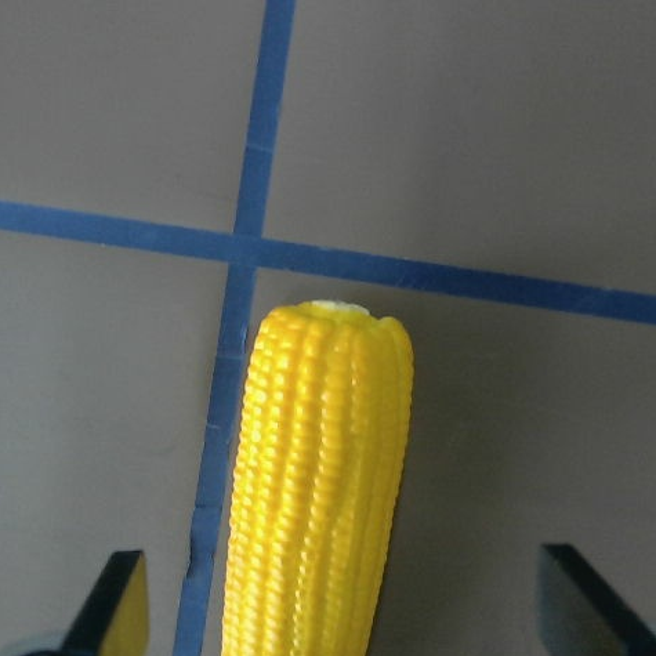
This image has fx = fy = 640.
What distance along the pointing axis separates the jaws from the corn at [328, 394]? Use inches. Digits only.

1.0

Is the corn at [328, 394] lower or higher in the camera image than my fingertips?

higher

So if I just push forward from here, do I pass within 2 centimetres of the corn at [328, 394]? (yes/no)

no

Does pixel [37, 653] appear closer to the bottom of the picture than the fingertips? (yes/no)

yes

